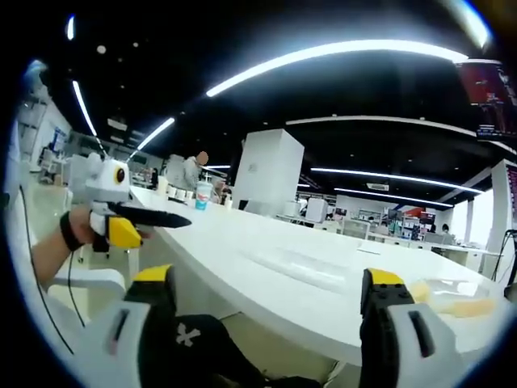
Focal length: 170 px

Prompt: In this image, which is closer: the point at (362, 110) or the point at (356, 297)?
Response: point at (356, 297)

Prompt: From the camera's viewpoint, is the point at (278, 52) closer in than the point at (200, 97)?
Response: yes

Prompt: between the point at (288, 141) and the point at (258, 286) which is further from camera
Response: point at (288, 141)

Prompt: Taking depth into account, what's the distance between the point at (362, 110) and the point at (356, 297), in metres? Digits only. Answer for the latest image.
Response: 3.18

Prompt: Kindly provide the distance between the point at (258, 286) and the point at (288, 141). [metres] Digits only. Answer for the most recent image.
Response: 3.83

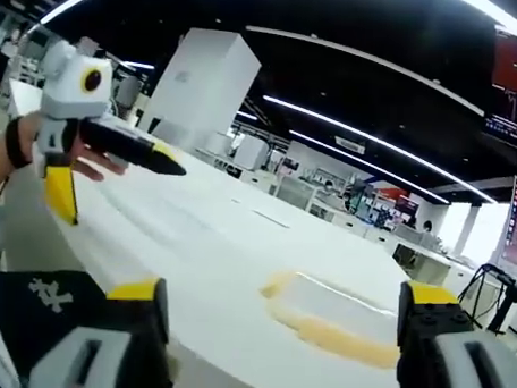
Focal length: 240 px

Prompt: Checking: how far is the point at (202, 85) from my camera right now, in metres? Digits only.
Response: 3.16

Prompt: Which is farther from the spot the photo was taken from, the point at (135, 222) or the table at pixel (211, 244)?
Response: table at pixel (211, 244)

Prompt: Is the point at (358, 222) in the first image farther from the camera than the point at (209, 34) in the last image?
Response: no

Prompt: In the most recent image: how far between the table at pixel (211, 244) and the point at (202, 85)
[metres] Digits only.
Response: 3.33

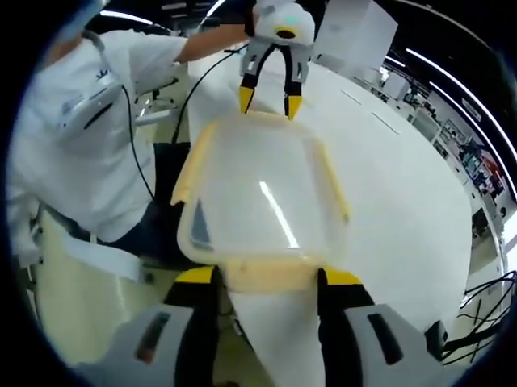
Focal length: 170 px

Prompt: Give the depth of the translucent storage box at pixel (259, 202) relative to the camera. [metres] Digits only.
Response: 0.15

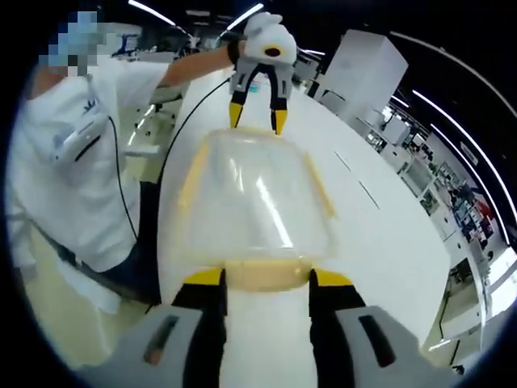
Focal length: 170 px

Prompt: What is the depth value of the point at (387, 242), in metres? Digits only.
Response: 0.36

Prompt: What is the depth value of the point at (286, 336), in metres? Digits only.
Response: 0.16

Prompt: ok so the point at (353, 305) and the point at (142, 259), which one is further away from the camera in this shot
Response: point at (142, 259)

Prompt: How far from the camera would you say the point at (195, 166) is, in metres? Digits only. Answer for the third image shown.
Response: 0.16

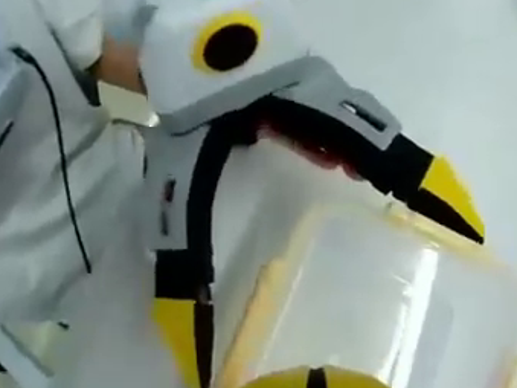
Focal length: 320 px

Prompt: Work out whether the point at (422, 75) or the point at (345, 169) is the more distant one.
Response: point at (422, 75)

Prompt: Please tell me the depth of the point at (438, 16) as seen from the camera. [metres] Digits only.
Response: 0.34

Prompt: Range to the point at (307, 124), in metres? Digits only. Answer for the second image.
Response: 4.99

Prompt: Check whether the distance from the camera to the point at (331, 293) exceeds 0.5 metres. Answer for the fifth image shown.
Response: no

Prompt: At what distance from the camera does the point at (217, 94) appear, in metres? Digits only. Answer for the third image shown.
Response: 0.30

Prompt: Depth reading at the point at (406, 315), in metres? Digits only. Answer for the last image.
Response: 0.20

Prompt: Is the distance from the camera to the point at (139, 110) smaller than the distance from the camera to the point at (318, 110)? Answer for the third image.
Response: no

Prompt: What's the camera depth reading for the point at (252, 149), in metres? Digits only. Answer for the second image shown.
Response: 2.95

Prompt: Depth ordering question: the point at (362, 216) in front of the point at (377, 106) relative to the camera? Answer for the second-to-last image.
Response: yes

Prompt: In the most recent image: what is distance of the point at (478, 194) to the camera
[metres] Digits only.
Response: 0.23

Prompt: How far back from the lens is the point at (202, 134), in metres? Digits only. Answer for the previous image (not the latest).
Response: 0.40

